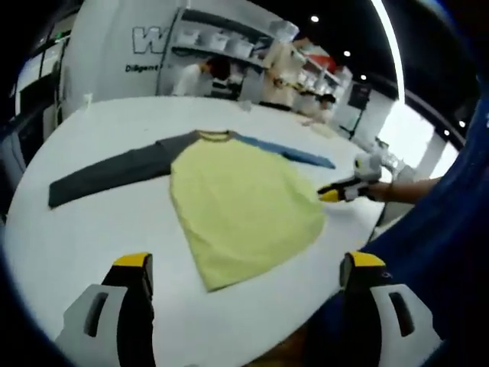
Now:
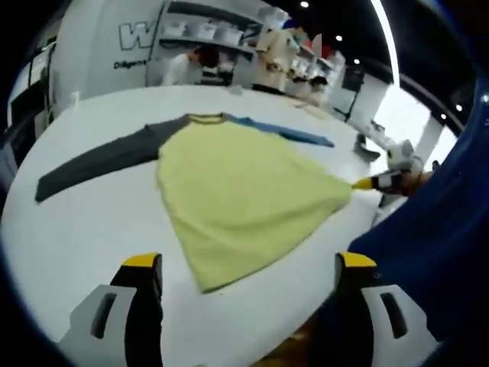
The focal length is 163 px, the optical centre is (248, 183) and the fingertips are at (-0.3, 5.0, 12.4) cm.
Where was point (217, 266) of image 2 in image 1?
[223, 270]
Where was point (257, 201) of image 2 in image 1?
[260, 220]
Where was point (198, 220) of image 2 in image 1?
[208, 234]
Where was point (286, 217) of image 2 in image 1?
[284, 235]
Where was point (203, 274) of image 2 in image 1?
[211, 278]
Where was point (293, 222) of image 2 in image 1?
[291, 241]
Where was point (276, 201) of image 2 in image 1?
[278, 221]
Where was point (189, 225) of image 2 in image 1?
[201, 239]
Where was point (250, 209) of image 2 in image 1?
[255, 228]
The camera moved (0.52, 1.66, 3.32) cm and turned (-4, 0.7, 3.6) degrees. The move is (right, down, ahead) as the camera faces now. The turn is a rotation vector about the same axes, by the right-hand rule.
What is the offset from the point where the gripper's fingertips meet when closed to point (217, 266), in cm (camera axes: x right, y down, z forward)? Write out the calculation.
In image 1: (223, 270)
Lens distortion: noticeable, but triangulation still works here
Corrected for the turn = (223, 270) rotated by (4, -0.7, -3.6) degrees = (227, 257)
Parallax in x = 227 − 217 = 10 px
Pixels from centre = 227 − 248 = -21 px
Depth = (focal length × move right − pixels from centre × move ahead) / parallax = (163 × 0.52 − (-21) × 3.32) / 10 = (84.76 − (-69.72)) / 10 = 154.48 / 10 = 15.4 cm
Right of the camera ≈ -3.3 cm
Down from the camera ≈ 8.7 cm
Offset = (right, down, depth) − fingertips = (-3.3, 8.7, 15.4) − (-0.3, 5.0, 12.4) = (-3.0, 3.7, 3.0) cm
If I closed now, would that point be between the fingertips? no
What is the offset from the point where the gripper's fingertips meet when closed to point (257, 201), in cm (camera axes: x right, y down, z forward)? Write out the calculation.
In image 1: (260, 220)
Lens distortion: small
Corrected for the turn = (260, 220) rotated by (4, -0.7, -3.6) degrees = (260, 207)
Parallax in y = 207 − 201 = 6 px, too small to triangulate
Depth by eye ≈ 24.9 cm
Right of the camera = (x − centre x) × depth / focal length = (257 − 248) × 24.9 / 163 = 1.4 cm
Down from the camera = (y − centre y) × depth / focal length = (201 − 183) × 24.9 / 163 = 2.7 cm
Offset = (right, down, depth) − fingertips = (1.4, 2.7, 24.9) − (-0.3, 5.0, 12.4) = (1.7, -2.3, 12.5) cm
If I closed now, would that point be between the fingertips? no
